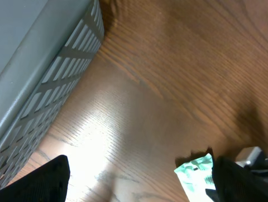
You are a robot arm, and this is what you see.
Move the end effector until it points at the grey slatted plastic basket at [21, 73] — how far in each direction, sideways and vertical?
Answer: 7.1 cm left, 3.9 cm up
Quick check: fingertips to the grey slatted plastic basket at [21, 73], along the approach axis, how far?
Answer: 3.5 cm
